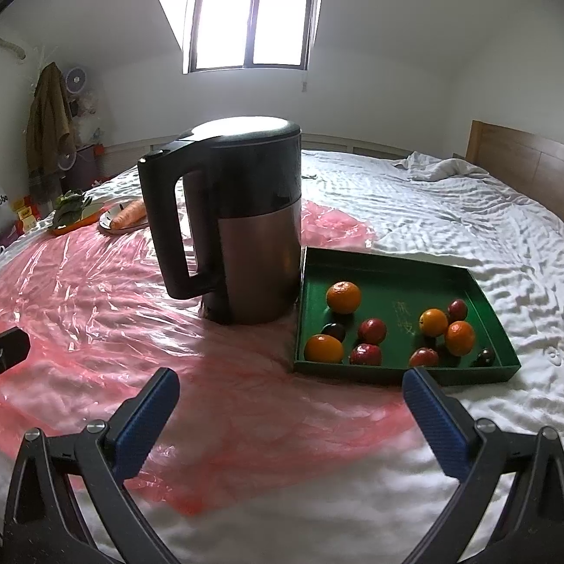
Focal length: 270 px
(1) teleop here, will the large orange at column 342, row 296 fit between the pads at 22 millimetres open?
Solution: No
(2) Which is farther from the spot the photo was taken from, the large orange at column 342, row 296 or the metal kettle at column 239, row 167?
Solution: The large orange, I'd say.
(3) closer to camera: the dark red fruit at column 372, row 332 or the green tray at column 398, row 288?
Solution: It looks like the dark red fruit is nearer.
